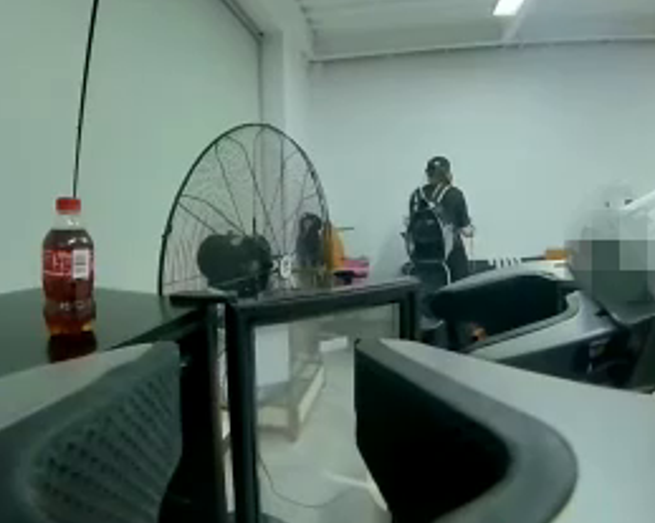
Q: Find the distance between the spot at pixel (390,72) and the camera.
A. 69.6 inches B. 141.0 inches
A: B
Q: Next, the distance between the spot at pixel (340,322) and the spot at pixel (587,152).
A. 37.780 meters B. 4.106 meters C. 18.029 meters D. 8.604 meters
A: B
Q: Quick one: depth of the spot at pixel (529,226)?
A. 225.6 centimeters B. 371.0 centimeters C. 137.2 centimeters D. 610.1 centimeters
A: B
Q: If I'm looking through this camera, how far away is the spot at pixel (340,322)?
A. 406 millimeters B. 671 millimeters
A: B
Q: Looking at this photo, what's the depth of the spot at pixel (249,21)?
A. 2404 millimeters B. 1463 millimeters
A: A
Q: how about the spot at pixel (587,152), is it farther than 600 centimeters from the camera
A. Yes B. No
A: B
